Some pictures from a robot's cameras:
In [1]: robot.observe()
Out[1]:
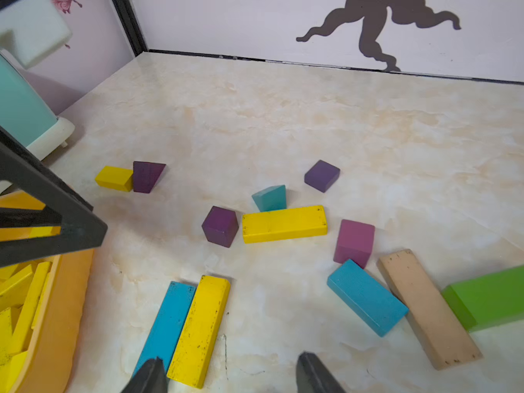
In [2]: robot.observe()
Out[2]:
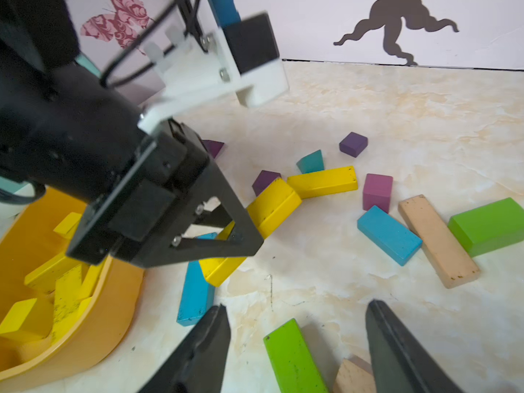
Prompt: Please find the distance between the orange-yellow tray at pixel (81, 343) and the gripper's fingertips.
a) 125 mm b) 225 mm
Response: b)

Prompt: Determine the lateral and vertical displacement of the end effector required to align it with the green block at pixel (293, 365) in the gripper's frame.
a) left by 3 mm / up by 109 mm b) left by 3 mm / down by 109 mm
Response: b)

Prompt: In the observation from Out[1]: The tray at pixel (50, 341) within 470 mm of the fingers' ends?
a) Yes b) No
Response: a)

